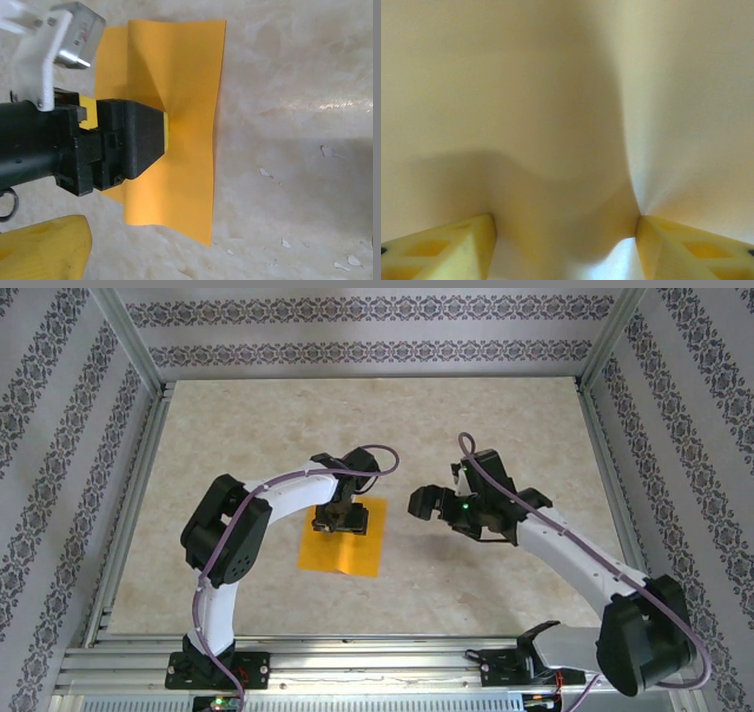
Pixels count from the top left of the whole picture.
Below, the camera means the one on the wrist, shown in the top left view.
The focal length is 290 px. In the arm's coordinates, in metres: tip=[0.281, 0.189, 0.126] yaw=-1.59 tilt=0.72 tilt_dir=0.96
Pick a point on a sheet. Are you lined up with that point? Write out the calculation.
Sheet: pixel (183, 66)
Where the gripper would land if lowered vertically: (335, 164)
Gap right in the image ≈ -0.133 m
Gap up in the image ≈ 0.072 m
Image right, in the arm's axes = (cos(yaw), sin(yaw)) = (cos(-1.59), sin(-1.59)) = (-0.019, -1.000)
Image up, in the arm's axes = (-sin(yaw), cos(yaw)) = (1.000, -0.019)
Move = gap right × image right + gap up × image up = -0.133 × (-0.019, -1.000) + 0.072 × (1.000, -0.019) = (0.075, 0.132) m
New position = tip + move = (0.281, 0.189) + (0.075, 0.132) = (0.356, 0.321) m
Length of the move = √(0.075² + 0.132²) = 0.152 m
Lined up (within 0.02 m)? 0.152 ≥ 0.02, so no
